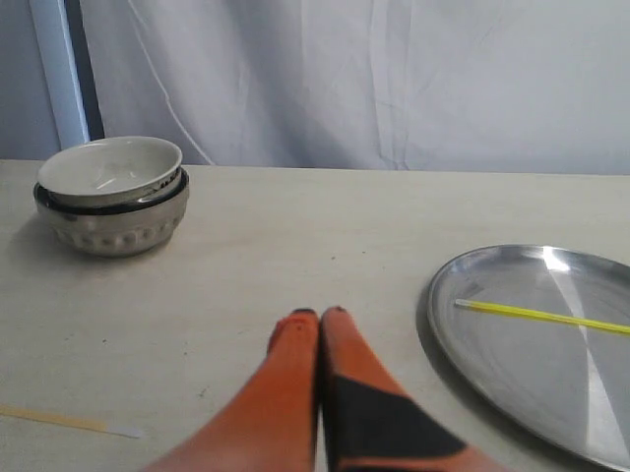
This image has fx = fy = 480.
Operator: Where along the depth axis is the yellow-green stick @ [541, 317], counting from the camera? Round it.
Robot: Roughly 44cm from the viewpoint.
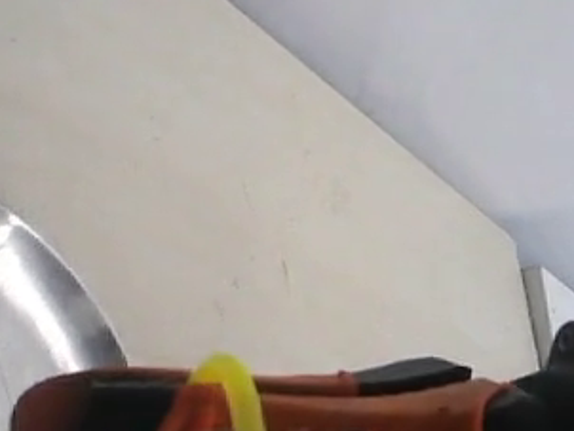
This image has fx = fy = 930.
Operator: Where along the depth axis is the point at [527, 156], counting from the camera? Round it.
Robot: Roughly 88cm from the viewpoint.
